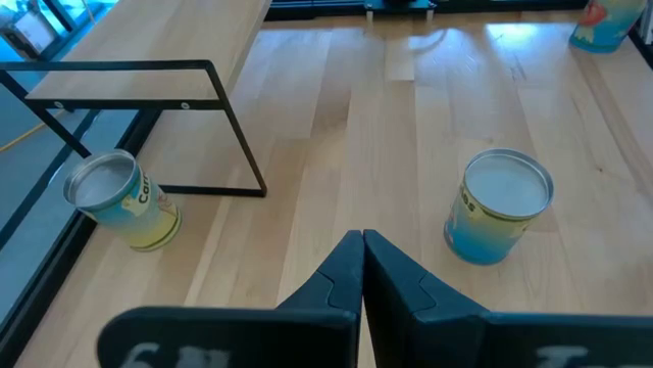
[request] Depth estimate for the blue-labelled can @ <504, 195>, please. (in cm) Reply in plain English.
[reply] The camera is separated from the blue-labelled can @ <504, 195> by 26.3 centimeters.
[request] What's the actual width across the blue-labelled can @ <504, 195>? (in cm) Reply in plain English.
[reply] The real width of the blue-labelled can @ <504, 195> is roughly 6.2 centimeters.
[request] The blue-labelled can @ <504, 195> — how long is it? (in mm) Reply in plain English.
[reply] At full length, the blue-labelled can @ <504, 195> measures close to 112 millimeters.
